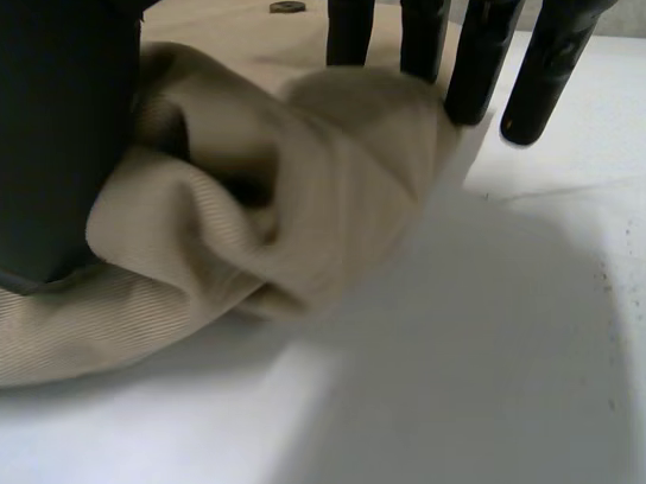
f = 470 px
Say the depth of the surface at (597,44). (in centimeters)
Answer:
47.9
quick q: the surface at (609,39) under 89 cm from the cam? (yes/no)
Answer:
Yes
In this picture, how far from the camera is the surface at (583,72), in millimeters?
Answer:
363
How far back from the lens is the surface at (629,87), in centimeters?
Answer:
32.4
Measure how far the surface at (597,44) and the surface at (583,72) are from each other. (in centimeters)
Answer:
16.1
